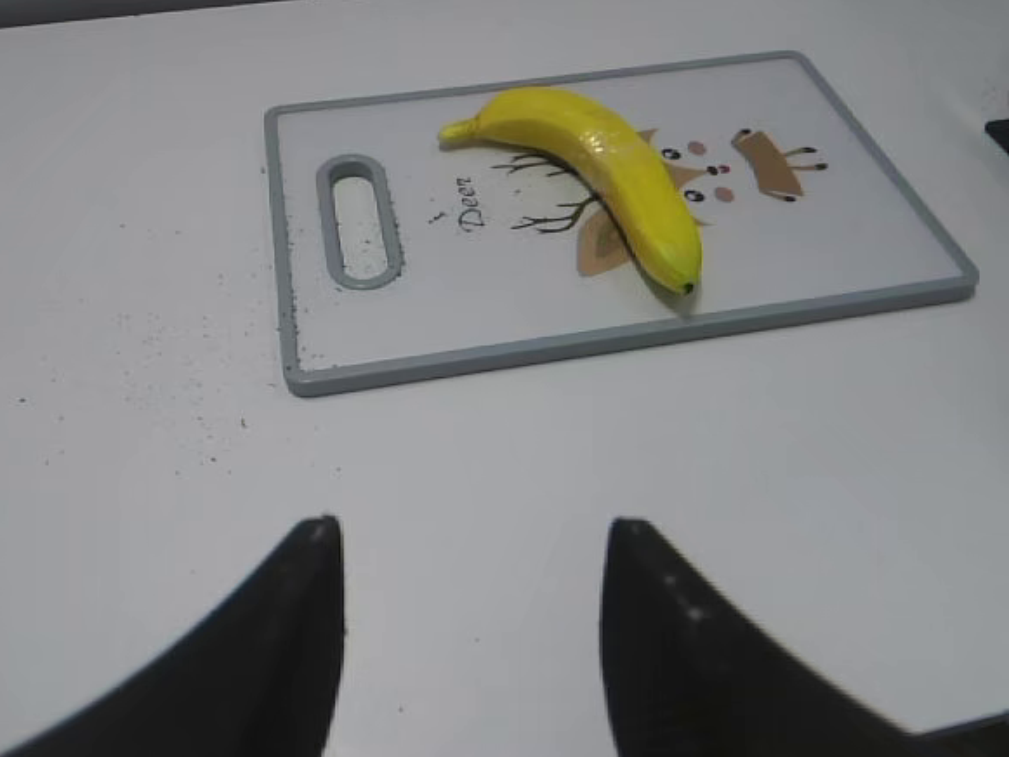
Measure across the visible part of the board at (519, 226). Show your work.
Physical span ≈ 35.5 cm
Endpoints: (275, 253), (907, 184)
Span in the image = √((907 - 275)² + (253 - 184)²) = 636 px
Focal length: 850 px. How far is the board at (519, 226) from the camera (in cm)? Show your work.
Depth = focal length × physical span / span in the image = 850 × 35.5 / 636 = 47.4 cm
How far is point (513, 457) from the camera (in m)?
0.386
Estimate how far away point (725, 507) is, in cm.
36.8
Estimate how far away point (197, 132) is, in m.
0.540
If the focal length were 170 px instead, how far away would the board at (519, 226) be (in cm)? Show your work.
Depth = focal length × physical span / span in the image = 170 × 35.5 / 636 = 9.5 cm
